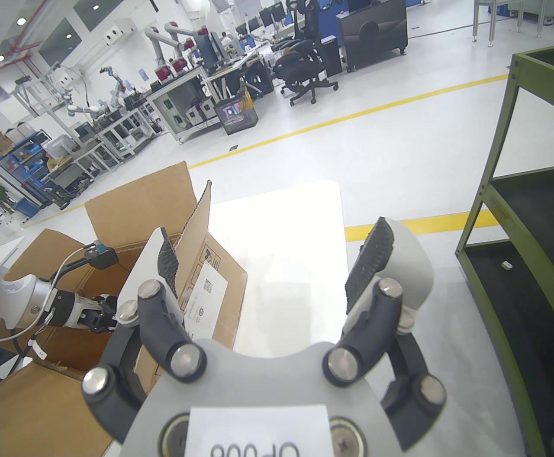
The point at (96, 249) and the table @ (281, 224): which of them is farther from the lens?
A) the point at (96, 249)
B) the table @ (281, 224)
B)
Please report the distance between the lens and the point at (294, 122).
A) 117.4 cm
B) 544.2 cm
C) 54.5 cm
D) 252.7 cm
D)
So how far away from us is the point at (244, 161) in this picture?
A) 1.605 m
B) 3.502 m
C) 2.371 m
C)
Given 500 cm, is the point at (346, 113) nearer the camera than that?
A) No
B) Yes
B)
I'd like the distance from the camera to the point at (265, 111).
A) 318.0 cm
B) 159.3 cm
A)
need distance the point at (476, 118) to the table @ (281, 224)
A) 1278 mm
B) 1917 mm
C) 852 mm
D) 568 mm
B)
